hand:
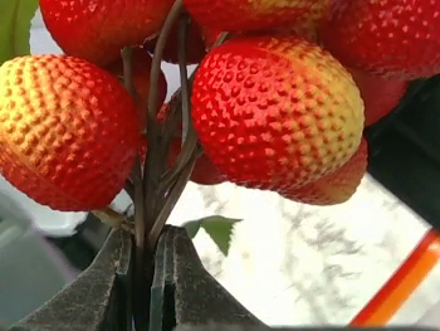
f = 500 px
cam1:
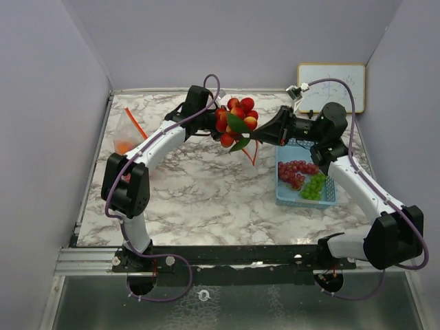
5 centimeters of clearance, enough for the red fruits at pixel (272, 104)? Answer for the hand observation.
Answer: yes
